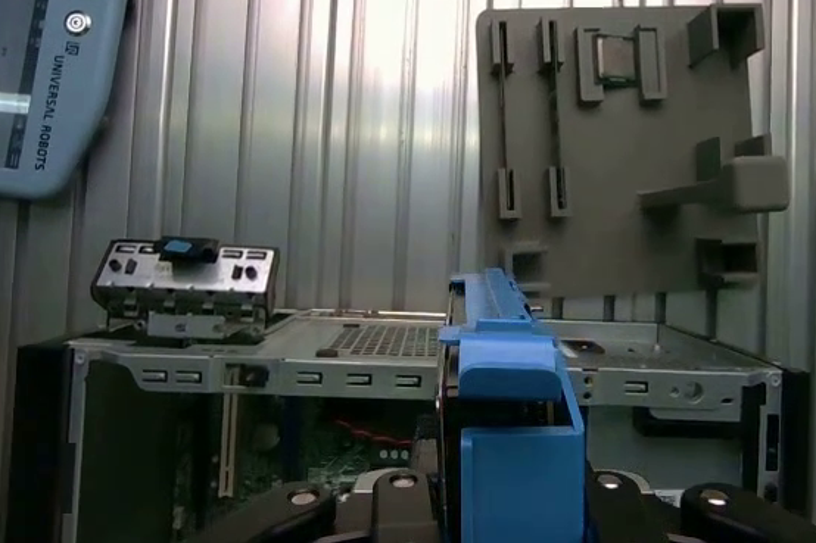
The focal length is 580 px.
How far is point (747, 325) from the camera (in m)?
0.445
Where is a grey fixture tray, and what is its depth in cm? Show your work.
Location: (629, 177)
Edges: (482, 155), (769, 145)
Apparent size = √((769 - 482)² + (155 - 145)²) = 287 px
True size ≈ 20.3 cm
Depth = focal length × true size / apparent size = 580 × 20.3 / 287 = 41.0 cm
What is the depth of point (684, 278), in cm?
43.8
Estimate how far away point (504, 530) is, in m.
0.100
